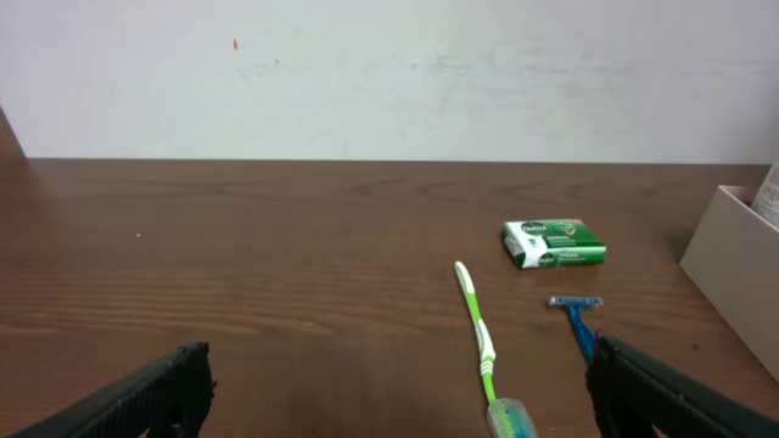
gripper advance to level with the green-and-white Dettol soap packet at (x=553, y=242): 266 mm.
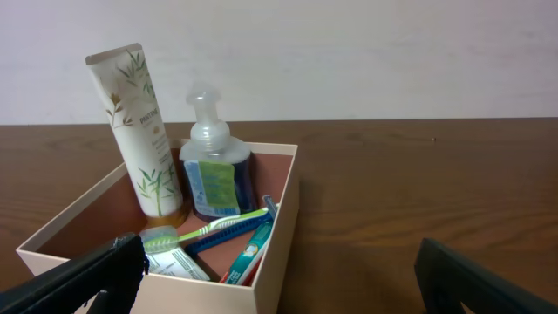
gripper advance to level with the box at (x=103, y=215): 164 mm.
